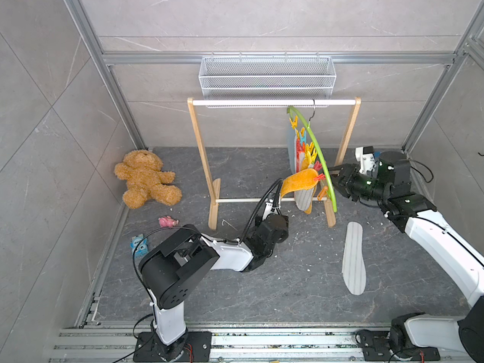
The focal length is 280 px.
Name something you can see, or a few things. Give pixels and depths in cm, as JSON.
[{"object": "small pink toy", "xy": [166, 221], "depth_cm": 96.5}, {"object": "brown teddy bear", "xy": [143, 173], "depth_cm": 103.5}, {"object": "white wire mesh basket", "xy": [223, 75], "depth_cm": 93.8}]
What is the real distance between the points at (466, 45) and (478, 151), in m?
0.345
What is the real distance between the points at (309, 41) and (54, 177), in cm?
85.1
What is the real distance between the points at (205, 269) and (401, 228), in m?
0.411
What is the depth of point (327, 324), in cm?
80.8
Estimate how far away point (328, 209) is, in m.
1.028
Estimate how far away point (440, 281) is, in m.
0.865
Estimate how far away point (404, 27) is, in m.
0.879
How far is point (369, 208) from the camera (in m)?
1.043
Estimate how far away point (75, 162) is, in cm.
84.9
